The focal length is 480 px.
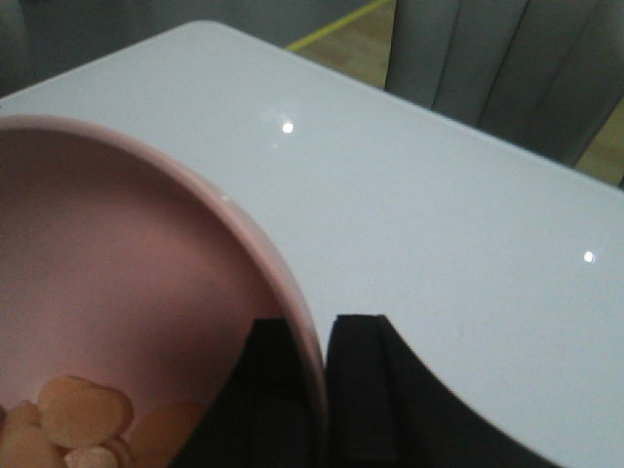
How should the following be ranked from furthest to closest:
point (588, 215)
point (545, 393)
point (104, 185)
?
point (588, 215) → point (545, 393) → point (104, 185)

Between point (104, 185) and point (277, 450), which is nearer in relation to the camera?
point (277, 450)

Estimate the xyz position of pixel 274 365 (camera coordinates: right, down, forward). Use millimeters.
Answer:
(-7, 29, 98)

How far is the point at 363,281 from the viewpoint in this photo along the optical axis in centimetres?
45.2

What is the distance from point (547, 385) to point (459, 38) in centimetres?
86.1

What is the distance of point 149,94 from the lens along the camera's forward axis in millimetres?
664

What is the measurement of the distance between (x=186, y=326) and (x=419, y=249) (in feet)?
1.21

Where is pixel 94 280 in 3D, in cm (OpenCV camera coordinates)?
(-6.8, 1.8, 15.2)

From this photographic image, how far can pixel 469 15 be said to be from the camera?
1.02 metres

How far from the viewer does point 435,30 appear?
1038 millimetres

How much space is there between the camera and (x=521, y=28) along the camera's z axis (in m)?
1.00

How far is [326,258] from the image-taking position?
46.9cm

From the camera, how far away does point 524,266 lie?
1.572ft

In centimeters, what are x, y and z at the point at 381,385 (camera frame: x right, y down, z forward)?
(1.4, 3.1, 9.2)

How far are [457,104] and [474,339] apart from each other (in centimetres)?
83.4

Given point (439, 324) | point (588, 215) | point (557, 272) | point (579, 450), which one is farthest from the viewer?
point (588, 215)

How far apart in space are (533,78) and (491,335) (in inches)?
30.31

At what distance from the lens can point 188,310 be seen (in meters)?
0.15

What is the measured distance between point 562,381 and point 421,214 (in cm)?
20.8

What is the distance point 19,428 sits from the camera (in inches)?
5.75

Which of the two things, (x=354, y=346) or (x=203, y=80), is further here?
(x=203, y=80)

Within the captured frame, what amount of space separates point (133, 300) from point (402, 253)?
36.1cm
